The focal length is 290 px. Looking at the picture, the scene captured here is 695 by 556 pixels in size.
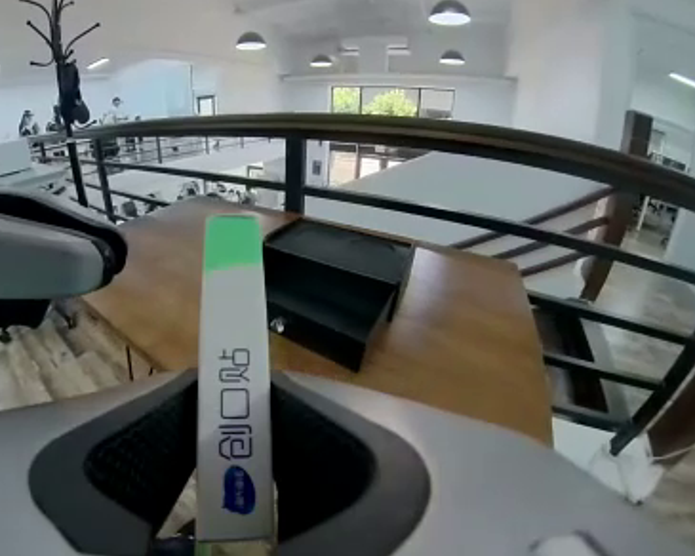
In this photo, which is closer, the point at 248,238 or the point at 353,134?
the point at 248,238

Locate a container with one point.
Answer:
(337,288)

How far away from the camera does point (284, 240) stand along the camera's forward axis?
1.679 ft

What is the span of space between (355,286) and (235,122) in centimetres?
71.7

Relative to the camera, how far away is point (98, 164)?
1.19m

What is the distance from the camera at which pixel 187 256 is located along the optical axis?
545 mm

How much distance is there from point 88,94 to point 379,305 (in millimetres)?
4887

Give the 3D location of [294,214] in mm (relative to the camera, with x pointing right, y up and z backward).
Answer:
(-154, 191, -844)

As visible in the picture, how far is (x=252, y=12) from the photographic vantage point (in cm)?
376.3

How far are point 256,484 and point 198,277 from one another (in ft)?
1.58

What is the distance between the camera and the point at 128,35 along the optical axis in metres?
2.32

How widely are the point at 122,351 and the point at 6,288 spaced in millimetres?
1410

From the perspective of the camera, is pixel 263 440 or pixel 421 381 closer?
pixel 263 440

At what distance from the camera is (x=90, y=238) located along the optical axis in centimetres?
8.4

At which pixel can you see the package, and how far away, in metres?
(235, 383), 0.088 metres

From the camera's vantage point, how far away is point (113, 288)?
40.5cm

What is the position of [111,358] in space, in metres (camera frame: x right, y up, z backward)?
(-1.040, -0.427, -1.021)

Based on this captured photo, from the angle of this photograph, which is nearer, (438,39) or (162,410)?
(162,410)

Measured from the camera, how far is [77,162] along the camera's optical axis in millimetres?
835
